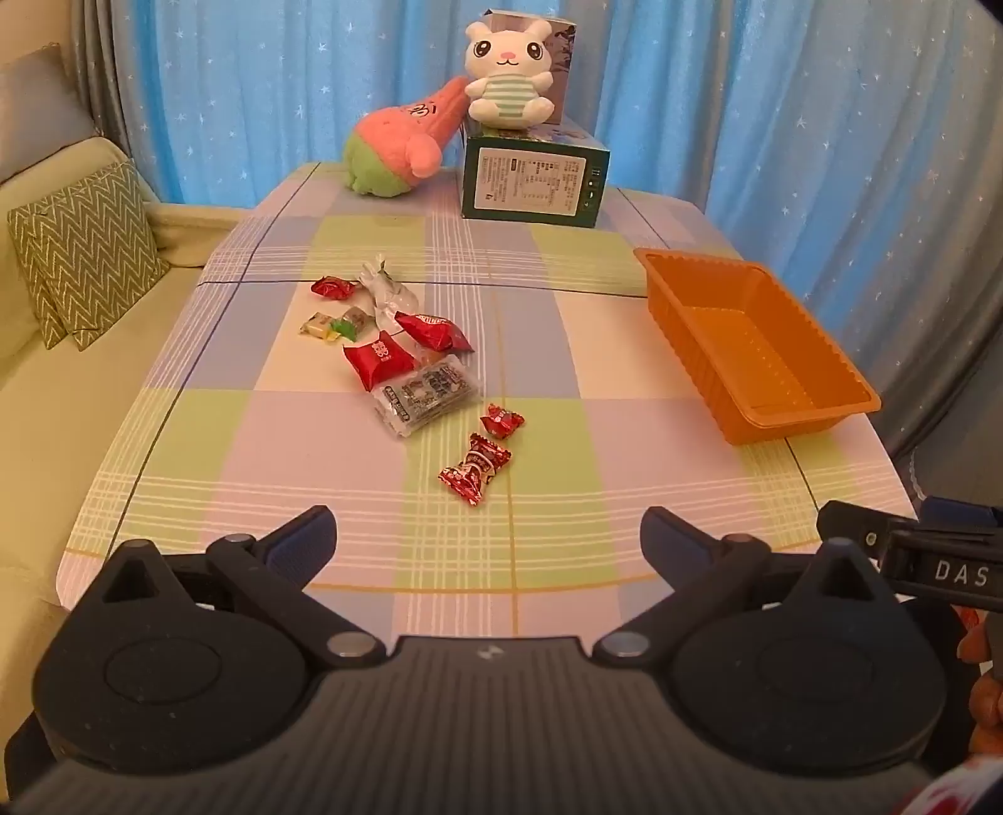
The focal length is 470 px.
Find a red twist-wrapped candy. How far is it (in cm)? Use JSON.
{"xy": [381, 360], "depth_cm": 38.8}
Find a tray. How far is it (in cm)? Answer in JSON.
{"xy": [764, 366], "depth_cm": 49.0}
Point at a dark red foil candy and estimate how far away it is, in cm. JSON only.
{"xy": [468, 479], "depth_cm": 32.8}
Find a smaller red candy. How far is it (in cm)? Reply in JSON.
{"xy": [329, 287], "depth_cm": 47.1}
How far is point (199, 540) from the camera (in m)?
0.28
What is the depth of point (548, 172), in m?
0.60
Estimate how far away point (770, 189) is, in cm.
82.7
